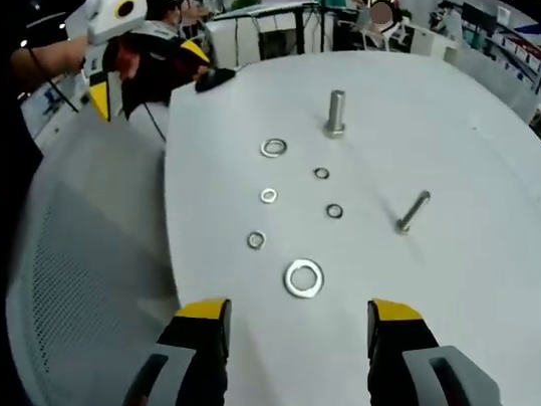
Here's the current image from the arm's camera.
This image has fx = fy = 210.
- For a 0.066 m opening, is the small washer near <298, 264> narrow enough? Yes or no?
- Yes
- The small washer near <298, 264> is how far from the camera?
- 0.185 m
